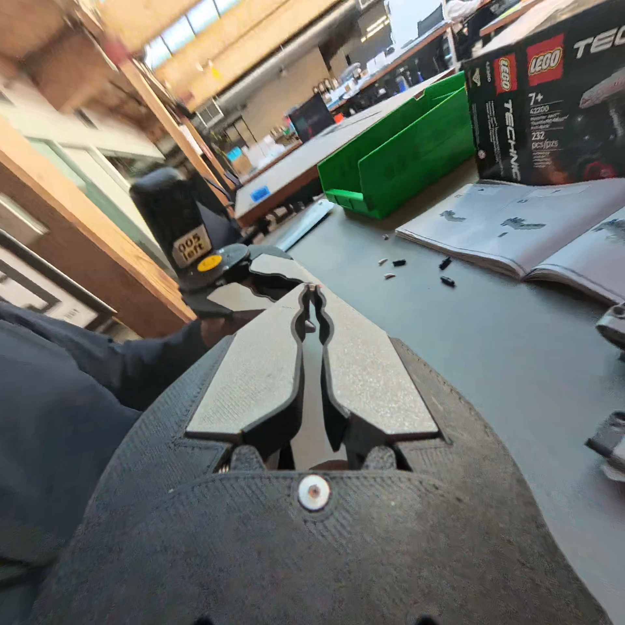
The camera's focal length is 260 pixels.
camera-to-pixel x=495, y=92 distance	28 centimetres.
depth at pixel x=20, y=581	14 centimetres.
pixel x=369, y=343 camera range	9 centimetres.
pixel x=367, y=164 observed depth	39 centimetres.
